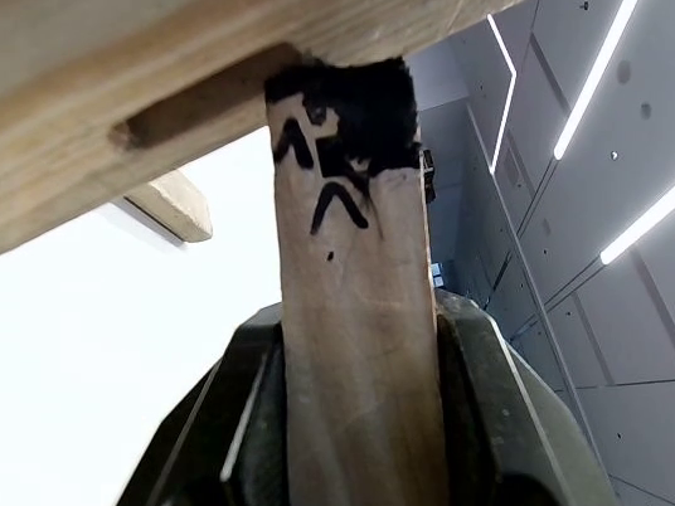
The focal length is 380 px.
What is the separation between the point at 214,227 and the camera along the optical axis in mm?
314

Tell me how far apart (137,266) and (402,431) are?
7.76 inches

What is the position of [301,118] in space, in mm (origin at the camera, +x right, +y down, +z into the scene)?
(-6, -24, 71)

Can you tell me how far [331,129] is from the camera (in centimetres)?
7.0

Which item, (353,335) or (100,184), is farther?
(100,184)

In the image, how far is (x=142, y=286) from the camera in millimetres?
215

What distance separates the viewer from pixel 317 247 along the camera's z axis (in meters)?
0.07

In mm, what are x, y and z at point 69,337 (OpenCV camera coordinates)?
(-112, 36, 163)

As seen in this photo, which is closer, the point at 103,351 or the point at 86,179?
the point at 86,179

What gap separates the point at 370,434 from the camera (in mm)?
63

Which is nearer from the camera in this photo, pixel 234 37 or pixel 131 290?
pixel 234 37

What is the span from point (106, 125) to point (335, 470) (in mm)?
76

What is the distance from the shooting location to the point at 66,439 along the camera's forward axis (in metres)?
0.15

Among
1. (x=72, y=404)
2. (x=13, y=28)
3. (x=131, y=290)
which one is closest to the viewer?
(x=13, y=28)

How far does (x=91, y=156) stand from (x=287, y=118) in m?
0.04

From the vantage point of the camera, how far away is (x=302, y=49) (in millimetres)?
72

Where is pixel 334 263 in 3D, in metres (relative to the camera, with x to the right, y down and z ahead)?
(0.000, 0.002, 0.068)

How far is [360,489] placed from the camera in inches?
2.46

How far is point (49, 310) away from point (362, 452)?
155 mm

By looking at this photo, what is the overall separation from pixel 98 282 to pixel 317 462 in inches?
6.57

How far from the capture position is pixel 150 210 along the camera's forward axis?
0.24 m

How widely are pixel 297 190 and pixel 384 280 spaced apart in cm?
2.2

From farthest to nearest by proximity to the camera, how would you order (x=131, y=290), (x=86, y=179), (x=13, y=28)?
(x=131, y=290) > (x=86, y=179) > (x=13, y=28)
